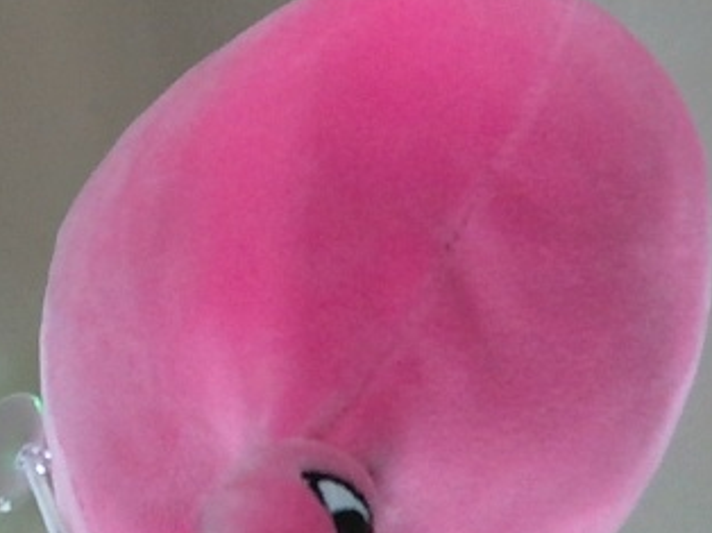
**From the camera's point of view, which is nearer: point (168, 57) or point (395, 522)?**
Point (395, 522).

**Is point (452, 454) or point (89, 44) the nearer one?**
Point (452, 454).

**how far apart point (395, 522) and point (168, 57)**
0.423 m.

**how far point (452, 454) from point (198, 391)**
0.046 m.

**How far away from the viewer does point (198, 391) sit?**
0.159 m.

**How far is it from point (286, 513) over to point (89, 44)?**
0.467 m.

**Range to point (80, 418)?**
0.163 m.

